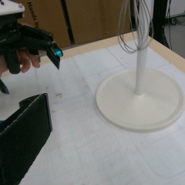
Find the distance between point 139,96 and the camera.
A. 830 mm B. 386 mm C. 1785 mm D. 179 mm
B
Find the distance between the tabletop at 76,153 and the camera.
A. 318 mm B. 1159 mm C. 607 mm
A
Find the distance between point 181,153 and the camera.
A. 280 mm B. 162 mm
A
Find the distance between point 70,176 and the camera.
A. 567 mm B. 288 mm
B
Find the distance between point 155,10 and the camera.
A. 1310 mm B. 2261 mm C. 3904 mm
A
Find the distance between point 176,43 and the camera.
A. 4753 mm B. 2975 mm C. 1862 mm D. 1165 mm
C
